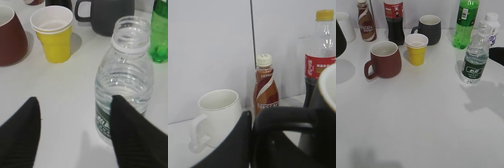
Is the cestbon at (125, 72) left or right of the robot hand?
right
